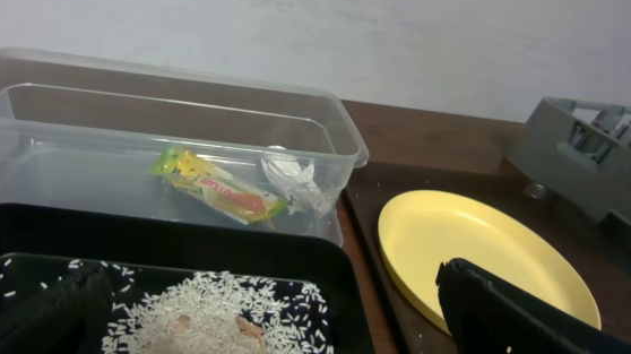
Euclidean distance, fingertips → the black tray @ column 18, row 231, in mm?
245 millimetres

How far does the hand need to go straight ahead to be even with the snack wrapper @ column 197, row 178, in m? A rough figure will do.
0.16 metres

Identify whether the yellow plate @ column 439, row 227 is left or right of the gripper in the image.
Right

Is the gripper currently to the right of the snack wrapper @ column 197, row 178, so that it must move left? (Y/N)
Y

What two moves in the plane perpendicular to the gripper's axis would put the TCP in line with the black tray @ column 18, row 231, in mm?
180 millimetres left / 94 millimetres down

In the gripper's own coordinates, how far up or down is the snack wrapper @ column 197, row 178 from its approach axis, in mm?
64 millimetres down

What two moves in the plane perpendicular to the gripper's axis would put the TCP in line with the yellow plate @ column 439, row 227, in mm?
173 millimetres right / 166 millimetres down

